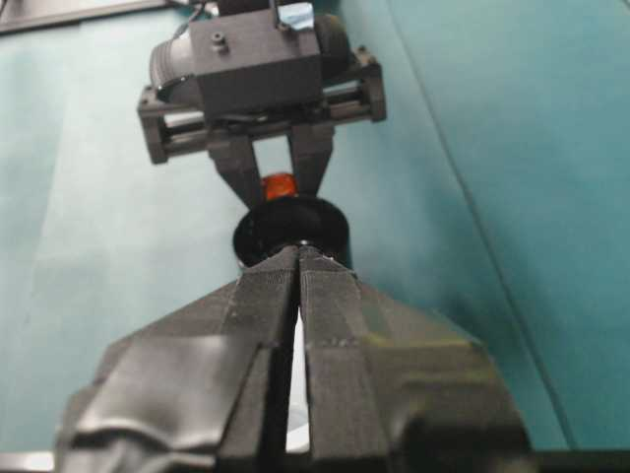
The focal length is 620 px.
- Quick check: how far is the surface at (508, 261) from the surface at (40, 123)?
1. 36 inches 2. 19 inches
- 2
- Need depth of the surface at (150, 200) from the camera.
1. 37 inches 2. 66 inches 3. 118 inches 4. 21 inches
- 4
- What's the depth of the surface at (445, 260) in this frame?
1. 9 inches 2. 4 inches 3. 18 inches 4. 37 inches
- 3
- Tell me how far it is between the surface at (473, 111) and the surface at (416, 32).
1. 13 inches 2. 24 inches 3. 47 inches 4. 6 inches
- 4
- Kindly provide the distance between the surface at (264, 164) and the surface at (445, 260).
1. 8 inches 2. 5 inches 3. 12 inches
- 1
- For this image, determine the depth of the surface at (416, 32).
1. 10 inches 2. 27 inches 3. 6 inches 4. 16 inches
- 2
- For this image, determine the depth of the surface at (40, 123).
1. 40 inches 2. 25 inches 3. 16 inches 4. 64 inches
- 2
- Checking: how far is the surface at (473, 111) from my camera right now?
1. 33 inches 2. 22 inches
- 2
